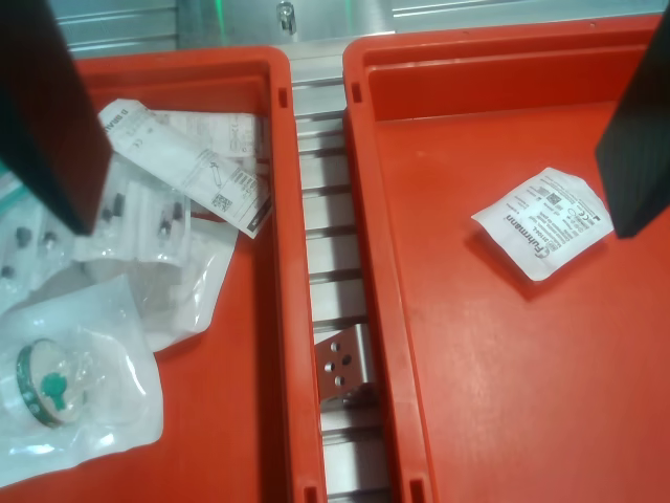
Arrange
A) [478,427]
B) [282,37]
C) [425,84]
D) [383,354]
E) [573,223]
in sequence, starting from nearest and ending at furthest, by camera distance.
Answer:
[383,354]
[478,427]
[573,223]
[425,84]
[282,37]

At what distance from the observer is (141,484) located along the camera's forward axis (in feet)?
1.344

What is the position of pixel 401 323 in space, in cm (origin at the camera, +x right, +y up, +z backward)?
(4.0, -4.7, -38.4)

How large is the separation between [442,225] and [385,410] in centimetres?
17.9

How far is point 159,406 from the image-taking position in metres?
0.431

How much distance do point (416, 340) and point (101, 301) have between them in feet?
0.734

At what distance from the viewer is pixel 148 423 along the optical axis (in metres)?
0.425

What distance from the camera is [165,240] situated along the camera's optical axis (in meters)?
0.435

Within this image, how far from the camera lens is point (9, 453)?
1.348 ft

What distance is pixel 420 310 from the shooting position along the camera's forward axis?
18.46 inches

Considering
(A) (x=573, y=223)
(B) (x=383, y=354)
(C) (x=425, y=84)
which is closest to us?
(B) (x=383, y=354)

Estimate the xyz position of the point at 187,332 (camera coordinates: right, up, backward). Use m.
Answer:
(-0.103, -0.061, -0.448)

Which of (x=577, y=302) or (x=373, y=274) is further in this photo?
(x=577, y=302)

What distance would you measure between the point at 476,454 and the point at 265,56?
32.8cm

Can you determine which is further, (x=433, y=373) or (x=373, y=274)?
(x=433, y=373)

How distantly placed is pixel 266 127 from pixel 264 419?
0.787 ft

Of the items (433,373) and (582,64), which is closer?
(433,373)

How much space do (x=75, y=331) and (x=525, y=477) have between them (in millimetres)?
313

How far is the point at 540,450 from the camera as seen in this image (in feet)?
1.374

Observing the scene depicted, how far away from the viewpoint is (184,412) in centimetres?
43.3

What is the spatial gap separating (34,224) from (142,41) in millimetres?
244

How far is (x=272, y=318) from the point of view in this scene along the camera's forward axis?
466mm

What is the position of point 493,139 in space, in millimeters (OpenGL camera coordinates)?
(135, 90, -547)
